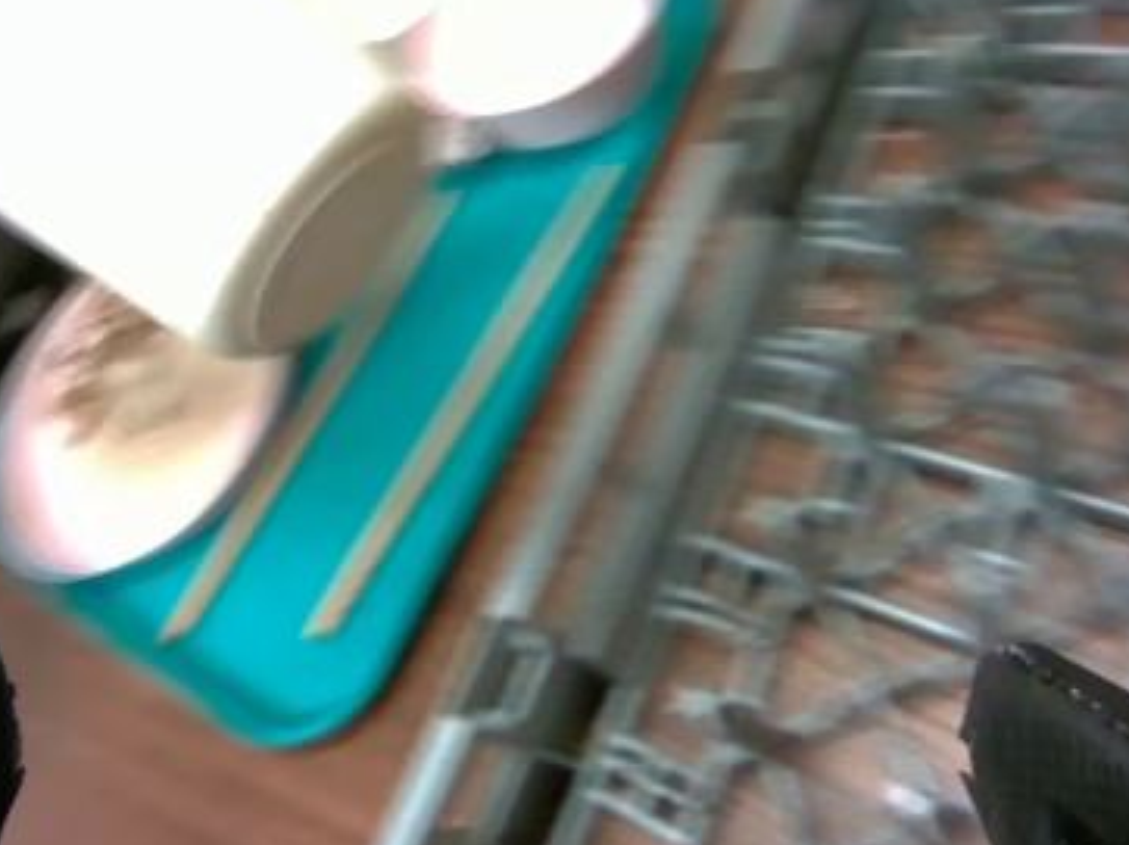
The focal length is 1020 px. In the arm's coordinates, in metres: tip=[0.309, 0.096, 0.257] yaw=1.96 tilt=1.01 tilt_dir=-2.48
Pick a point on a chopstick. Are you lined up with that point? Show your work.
Chopstick: at (553, 251)
Spot straight below the gripper: (841, 841)
Error right in the image ≈ -0.087 m
Error up in the image ≈ 0.240 m
Image right, in the arm's axes = (cos(yaw), sin(yaw)) = (cos(1.96), sin(1.96)) = (-0.379, 0.925)
Image up, in the arm's axes = (-sin(yaw), cos(yaw)) = (-0.925, -0.379)
Move = error right * image right + error up * image up = -0.087 * (-0.379, 0.925) + 0.240 * (-0.925, -0.379) = (-0.189, -0.171) m
Target = tip + move = (0.309, 0.096) + (-0.189, -0.171) = (0.120, -0.075) m
Length of the move = sqrt((-0.189)^2 + (-0.171)^2) = 0.255 m
Lined up (within 0.02 m)? 0.255 >= 0.02, so no
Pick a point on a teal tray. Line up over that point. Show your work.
Teal tray: at (285, 687)
Spot straight below the gripper: (841, 841)
Error right in the image ≈ -0.212 m
Error up in the image ≈ 0.061 m
Image right, in the arm's axes = (cos(yaw), sin(yaw)) = (cos(1.96), sin(1.96)) = (-0.379, 0.925)
Image up, in the arm's axes = (-sin(yaw), cos(yaw)) = (-0.925, -0.379)
Move = error right * image right + error up * image up = -0.212 * (-0.379, 0.925) + 0.061 * (-0.925, -0.379) = (0.024, -0.219) m
Target = tip + move = (0.309, 0.096) + (0.024, -0.219) = (0.333, -0.123) m
Length of the move = sqrt(0.024^2 + (-0.219)^2) = 0.220 m
Lined up already (within 0.02 m)? 0.220 >= 0.02, so no
